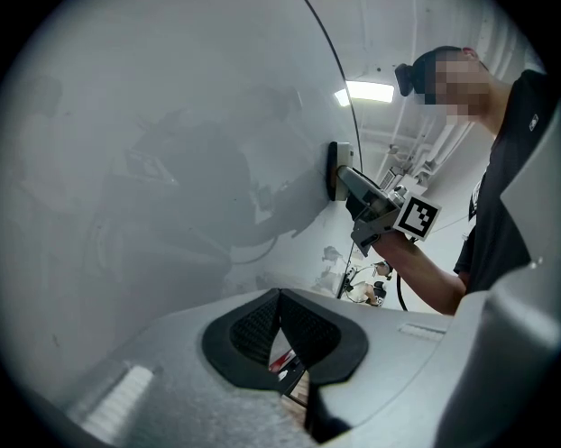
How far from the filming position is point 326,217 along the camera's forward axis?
0.29 m

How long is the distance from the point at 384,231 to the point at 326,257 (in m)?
0.19

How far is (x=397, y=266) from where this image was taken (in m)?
0.20

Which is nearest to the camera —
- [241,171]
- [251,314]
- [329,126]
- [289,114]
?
[251,314]

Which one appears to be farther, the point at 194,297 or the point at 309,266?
the point at 309,266

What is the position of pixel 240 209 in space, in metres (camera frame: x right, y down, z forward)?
(-0.034, -0.012, 0.111)

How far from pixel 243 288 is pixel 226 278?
0.03m

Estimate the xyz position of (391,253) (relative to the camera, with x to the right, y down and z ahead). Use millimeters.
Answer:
(203, 54, 205)

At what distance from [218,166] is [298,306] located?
11.3cm

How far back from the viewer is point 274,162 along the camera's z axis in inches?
5.26

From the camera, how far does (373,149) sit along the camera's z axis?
2.15 m

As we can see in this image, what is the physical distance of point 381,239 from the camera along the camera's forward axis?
0.702 ft

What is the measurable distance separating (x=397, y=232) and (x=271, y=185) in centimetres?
22.1

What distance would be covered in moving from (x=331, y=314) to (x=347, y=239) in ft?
2.11

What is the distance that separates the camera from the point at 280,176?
0.14 m

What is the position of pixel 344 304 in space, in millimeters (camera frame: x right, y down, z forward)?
(42, 52, 76)

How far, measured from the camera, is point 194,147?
73 millimetres

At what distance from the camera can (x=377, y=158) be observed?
7.490 ft

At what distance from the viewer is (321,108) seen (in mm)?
200

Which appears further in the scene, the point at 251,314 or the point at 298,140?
the point at 298,140

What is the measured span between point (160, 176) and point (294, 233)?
16.1 centimetres

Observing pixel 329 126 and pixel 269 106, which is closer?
pixel 269 106

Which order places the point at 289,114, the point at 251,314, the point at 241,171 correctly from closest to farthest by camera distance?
the point at 251,314 → the point at 241,171 → the point at 289,114
